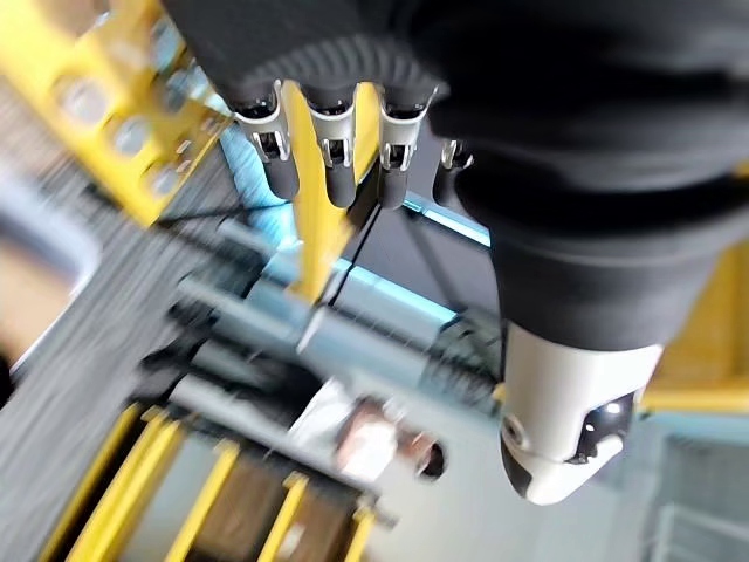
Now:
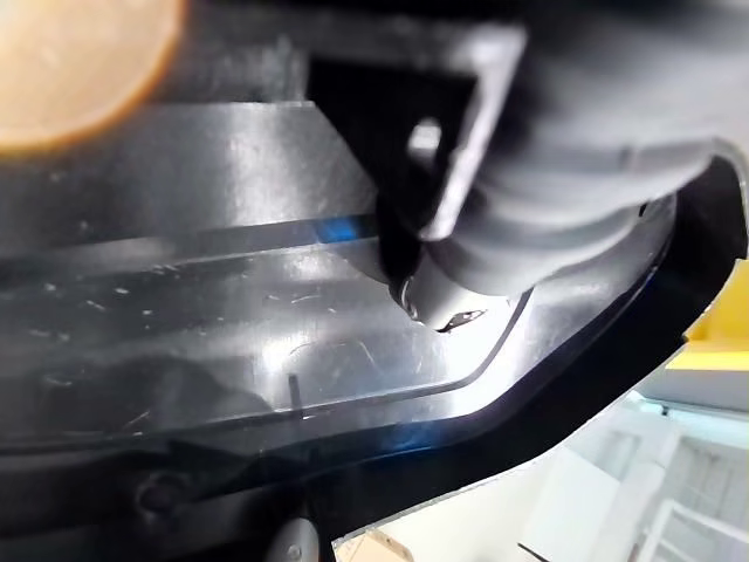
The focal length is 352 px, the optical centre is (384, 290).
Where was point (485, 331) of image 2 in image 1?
out of view
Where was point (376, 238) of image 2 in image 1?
out of view
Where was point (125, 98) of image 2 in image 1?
out of view
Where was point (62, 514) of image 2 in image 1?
out of view
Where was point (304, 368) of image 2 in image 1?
out of view
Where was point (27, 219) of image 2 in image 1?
out of view
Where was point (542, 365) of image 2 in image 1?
out of view
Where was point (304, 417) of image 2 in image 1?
out of view
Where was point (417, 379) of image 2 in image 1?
out of view
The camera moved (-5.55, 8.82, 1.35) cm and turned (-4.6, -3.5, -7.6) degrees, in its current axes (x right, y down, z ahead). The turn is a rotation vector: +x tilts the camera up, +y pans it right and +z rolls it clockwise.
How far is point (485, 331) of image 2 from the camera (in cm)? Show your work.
Match in image 1: out of view, so can't triangulate
Depth ≈ 13.7 cm
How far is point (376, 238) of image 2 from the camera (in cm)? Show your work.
Match in image 1: out of view, so can't triangulate
Depth ≈ 10.3 cm
